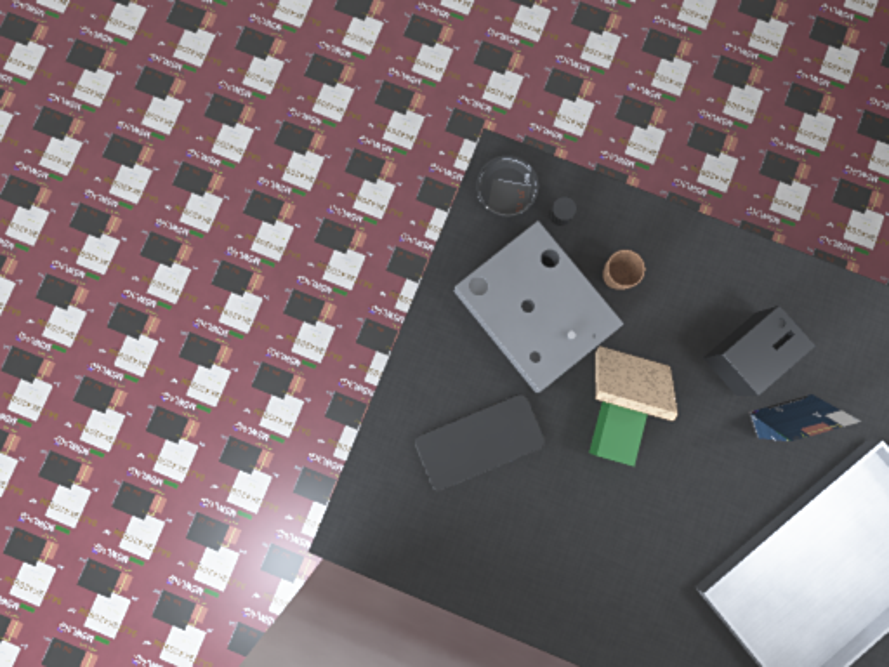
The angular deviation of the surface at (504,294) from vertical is 90°.
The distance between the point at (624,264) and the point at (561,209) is 114 millimetres.
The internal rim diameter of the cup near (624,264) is 45 millimetres.
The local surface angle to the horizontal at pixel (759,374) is 0°.
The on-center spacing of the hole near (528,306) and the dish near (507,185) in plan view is 167 millimetres.
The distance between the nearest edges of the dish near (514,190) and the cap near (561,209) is 24 millimetres.
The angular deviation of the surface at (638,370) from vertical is 41°.
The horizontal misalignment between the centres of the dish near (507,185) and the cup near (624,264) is 188 millimetres.
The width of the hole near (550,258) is 25 millimetres.
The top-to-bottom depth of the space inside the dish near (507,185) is 13 millimetres.
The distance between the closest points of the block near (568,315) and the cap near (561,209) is 25 millimetres.
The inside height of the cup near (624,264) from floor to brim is 43 millimetres.
